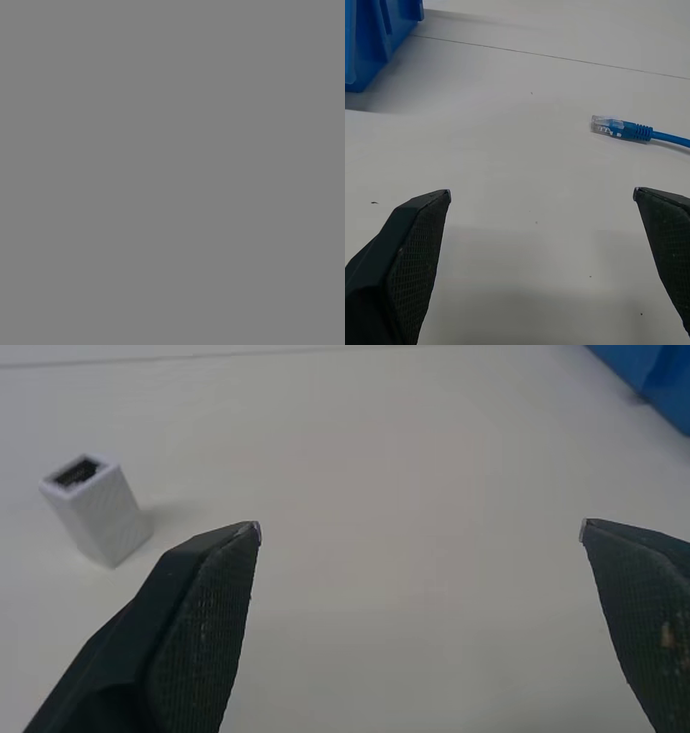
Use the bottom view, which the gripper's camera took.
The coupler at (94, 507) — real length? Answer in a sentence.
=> The physical length of the coupler at (94, 507) comes to roughly 1.7 inches.
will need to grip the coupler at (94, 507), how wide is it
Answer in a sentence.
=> From the image, the width of the coupler at (94, 507) is estimated at 1.1 inches.
